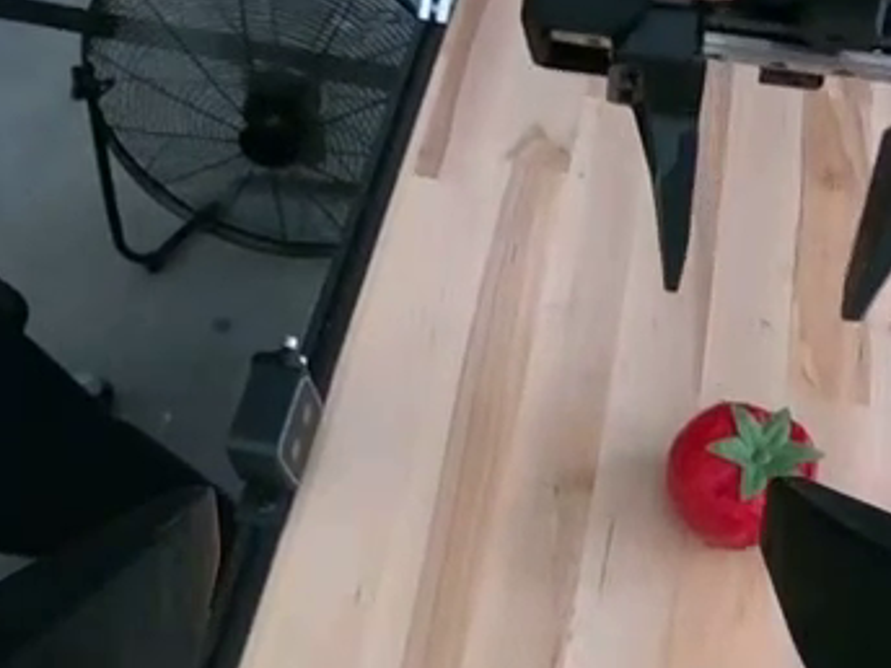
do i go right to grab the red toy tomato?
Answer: Yes.
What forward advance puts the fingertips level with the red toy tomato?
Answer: 231 millimeters.
